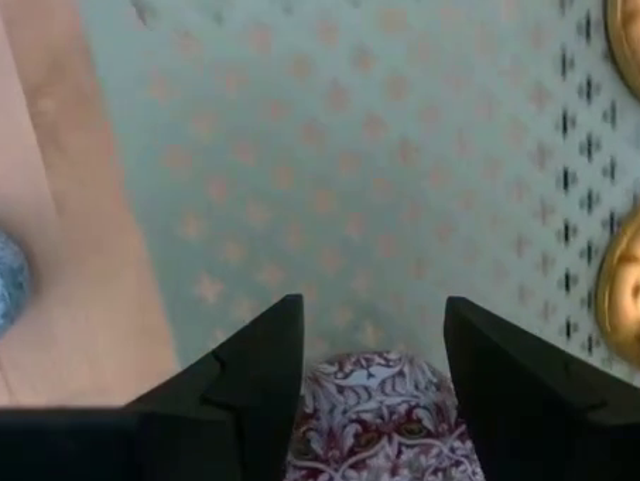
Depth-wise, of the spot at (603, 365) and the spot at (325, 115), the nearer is the spot at (325, 115).
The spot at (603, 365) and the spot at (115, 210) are 23 cm apart.
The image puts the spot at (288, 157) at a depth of 11 cm.
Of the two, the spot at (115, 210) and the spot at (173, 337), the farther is the spot at (115, 210).
